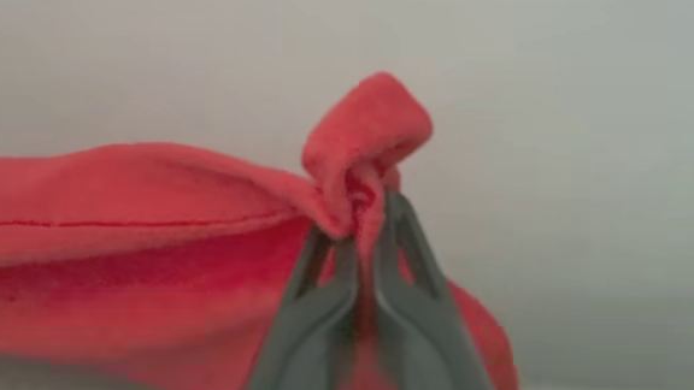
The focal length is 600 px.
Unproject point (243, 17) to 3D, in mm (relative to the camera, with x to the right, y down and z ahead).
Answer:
(-54, -93, 306)

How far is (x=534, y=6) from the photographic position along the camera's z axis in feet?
0.926

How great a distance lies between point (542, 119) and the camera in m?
0.320

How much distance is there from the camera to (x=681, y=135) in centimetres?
31.4

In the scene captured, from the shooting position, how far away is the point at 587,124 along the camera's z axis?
318 millimetres

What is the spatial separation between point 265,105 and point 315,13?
64mm

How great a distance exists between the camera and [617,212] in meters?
0.352

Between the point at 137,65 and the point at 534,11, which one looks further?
the point at 137,65

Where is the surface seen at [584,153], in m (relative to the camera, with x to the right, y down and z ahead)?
(0.134, -0.024, 0.329)

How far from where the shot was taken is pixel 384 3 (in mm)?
292

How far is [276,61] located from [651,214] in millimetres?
238

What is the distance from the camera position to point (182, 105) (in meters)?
0.346

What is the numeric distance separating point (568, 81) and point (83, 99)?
27.7cm

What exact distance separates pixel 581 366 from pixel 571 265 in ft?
0.295

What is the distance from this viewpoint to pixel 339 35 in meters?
0.305
